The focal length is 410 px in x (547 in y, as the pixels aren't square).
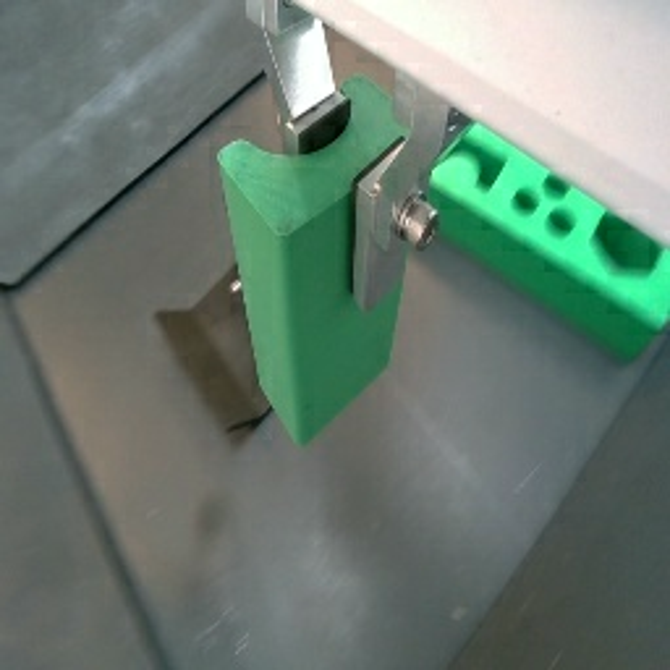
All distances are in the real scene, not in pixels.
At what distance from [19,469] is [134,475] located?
9.0 centimetres

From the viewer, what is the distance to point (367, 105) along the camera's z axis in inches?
5.20

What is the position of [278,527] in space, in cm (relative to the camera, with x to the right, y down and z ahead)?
(-4.0, 11.9, 33.4)

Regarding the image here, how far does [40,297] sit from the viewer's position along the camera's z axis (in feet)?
1.478

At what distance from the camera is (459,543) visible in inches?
12.39

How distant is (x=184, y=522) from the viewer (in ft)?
1.131

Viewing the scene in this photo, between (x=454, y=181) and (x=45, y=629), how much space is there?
41.9 cm

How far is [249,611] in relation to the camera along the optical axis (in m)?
0.315

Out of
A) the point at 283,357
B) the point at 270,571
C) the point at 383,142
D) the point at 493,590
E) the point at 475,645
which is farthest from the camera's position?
the point at 270,571

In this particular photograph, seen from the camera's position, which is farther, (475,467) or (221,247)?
(221,247)

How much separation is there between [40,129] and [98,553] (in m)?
0.355

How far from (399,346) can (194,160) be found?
12.12 inches

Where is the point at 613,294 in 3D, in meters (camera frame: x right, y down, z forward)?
(0.226, -0.024, 0.320)

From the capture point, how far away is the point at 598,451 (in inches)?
12.51

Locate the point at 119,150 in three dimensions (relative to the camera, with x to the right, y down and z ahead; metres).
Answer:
(-0.246, -0.164, 0.479)

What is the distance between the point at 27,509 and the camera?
12.79 inches

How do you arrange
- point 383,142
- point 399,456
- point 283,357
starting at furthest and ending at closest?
point 399,456
point 283,357
point 383,142

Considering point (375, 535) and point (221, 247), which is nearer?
point (375, 535)

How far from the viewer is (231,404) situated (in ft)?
1.153

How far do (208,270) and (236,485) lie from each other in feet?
0.586

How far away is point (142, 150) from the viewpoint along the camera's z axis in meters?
0.488

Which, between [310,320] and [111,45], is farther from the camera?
[111,45]

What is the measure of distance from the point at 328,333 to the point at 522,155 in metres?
0.316
